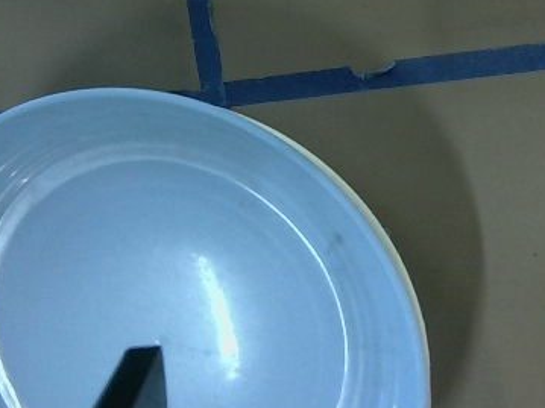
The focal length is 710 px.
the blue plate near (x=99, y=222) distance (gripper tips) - 15.2 centimeters
